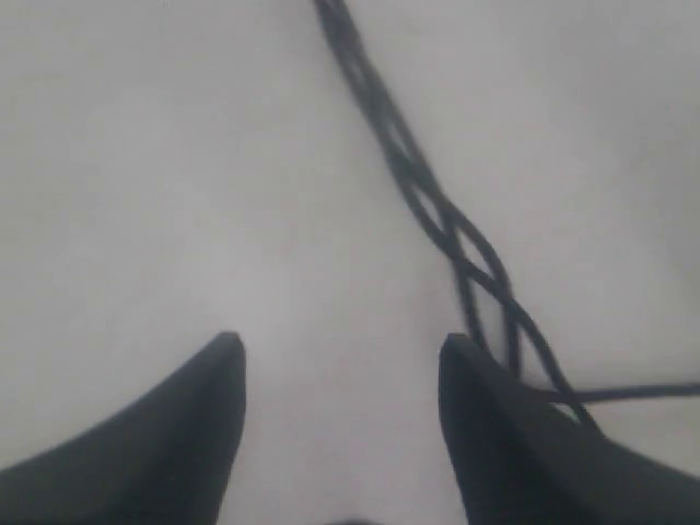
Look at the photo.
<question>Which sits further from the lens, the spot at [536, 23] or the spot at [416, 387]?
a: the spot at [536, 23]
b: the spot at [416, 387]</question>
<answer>a</answer>
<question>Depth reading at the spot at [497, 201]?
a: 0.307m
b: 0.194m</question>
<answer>a</answer>
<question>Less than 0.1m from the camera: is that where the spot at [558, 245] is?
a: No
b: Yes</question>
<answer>a</answer>
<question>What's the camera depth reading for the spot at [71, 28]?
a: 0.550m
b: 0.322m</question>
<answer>b</answer>
